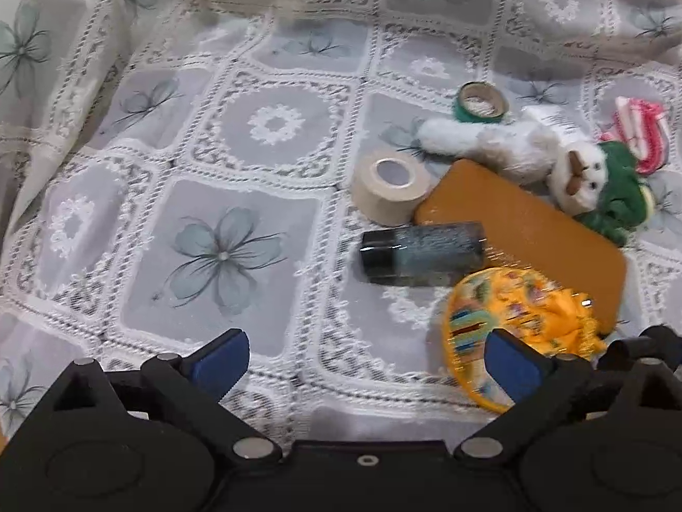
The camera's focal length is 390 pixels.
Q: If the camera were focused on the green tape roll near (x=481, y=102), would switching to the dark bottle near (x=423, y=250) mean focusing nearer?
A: Yes.
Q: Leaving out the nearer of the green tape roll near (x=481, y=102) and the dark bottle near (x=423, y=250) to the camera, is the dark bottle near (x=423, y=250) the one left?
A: No.
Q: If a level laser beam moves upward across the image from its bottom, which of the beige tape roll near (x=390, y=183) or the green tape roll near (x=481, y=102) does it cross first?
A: The beige tape roll.
